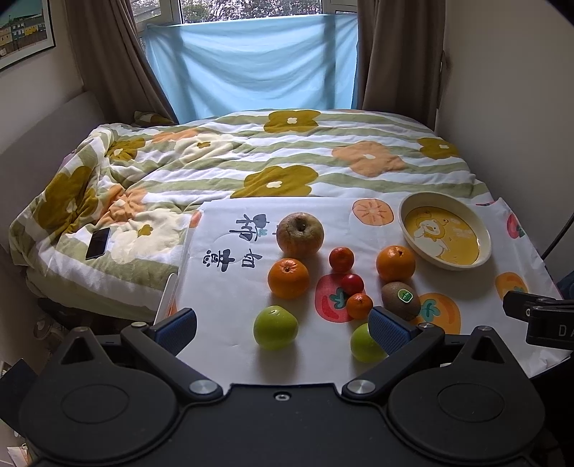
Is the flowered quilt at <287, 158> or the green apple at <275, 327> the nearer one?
green apple

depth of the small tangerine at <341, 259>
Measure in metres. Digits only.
0.392

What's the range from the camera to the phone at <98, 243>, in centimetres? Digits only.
74.6

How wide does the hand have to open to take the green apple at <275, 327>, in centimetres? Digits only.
5.2

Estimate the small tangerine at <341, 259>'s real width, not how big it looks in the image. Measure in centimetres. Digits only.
3.9

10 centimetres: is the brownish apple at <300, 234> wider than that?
no

